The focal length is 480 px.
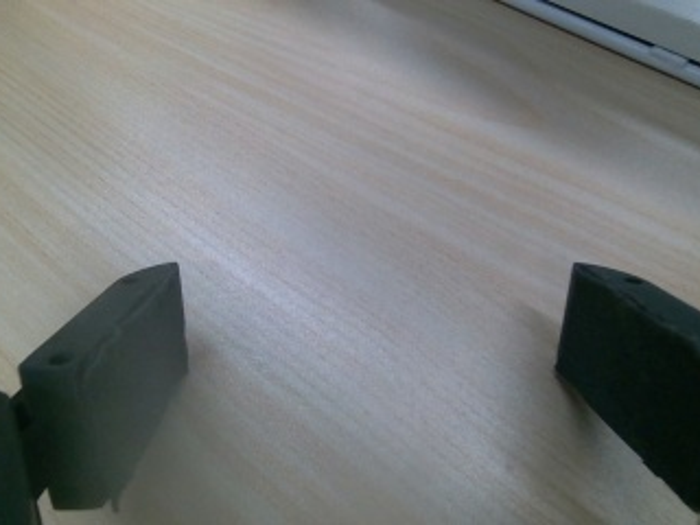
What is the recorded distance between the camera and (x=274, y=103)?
138 millimetres

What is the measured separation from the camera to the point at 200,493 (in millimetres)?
90

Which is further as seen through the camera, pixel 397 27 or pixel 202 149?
pixel 397 27

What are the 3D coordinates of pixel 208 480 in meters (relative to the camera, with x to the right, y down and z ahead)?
(-0.027, 0.042, 0.091)

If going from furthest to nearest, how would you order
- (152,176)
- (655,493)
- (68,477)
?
(152,176), (655,493), (68,477)

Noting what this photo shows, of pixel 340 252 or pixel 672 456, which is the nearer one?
pixel 672 456

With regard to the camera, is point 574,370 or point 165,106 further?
point 165,106

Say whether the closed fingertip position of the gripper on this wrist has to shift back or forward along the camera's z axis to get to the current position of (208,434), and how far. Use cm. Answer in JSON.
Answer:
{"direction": "back", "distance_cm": 1.8}

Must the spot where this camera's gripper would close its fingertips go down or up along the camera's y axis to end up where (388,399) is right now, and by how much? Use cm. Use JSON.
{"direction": "down", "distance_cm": 2.2}

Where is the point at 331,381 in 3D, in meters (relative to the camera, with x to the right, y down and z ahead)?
(-0.004, 0.025, 0.101)

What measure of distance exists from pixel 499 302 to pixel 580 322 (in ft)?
0.088

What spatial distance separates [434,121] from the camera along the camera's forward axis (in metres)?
0.136

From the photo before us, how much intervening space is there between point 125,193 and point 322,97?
0.062 m

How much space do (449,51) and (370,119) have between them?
3.9 centimetres

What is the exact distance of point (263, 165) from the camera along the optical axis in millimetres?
128

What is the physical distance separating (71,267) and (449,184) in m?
0.097

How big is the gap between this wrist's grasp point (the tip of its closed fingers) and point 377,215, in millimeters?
20

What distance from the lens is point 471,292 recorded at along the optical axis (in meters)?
0.112

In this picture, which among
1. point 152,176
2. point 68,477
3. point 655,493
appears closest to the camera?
point 68,477

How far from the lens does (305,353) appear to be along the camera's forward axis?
0.104 metres

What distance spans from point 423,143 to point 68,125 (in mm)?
101

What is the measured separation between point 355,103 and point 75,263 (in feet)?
0.285

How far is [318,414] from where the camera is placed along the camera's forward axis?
0.098m

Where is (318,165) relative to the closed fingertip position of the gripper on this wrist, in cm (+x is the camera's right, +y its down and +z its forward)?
(-1.3, -3.3, 1.5)

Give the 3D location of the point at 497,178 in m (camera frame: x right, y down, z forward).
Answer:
(0.039, -0.022, 0.127)

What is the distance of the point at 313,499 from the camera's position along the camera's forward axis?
9.0 cm

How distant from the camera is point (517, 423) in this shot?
0.098 meters
